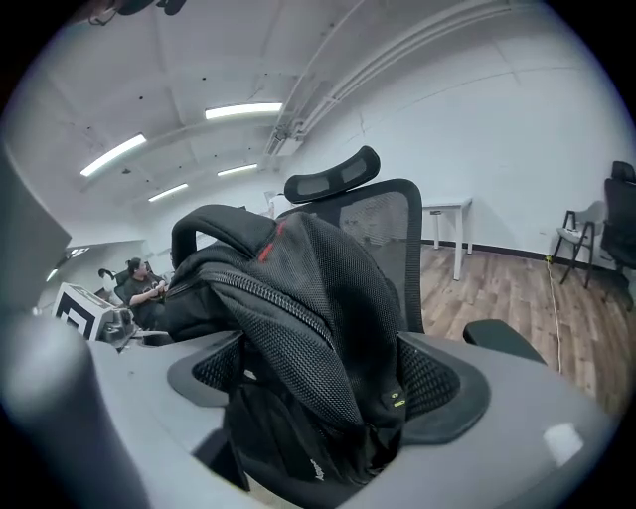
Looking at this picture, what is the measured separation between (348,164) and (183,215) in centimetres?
627.8

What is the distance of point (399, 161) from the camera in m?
2.108

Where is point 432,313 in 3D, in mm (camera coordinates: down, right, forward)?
(479, 954, 1038)

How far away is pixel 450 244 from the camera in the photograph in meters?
1.954

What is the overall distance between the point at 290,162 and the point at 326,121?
2379mm

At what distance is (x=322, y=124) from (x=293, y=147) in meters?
1.260

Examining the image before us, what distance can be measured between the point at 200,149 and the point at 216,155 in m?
0.634

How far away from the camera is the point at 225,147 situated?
348.0cm

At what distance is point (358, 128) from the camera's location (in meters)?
2.435

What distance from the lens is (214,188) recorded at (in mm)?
4652

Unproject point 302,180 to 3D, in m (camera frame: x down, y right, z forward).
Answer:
(-0.315, -0.066, 0.583)

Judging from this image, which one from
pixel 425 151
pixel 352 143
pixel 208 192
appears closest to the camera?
pixel 425 151

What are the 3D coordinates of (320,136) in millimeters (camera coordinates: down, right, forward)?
(-3129, 49, 3330)

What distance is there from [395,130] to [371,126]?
521 millimetres

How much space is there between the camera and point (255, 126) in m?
2.906

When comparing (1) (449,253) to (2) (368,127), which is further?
(2) (368,127)

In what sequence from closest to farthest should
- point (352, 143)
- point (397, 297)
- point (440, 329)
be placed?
point (397, 297) → point (440, 329) → point (352, 143)

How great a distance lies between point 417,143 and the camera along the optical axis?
173.6 centimetres

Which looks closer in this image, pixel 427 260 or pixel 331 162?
pixel 427 260

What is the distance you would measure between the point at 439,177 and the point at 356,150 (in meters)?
1.758

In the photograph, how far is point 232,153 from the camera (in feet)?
12.759

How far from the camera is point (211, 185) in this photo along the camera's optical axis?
4579 mm

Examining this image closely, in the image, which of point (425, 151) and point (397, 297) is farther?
point (425, 151)
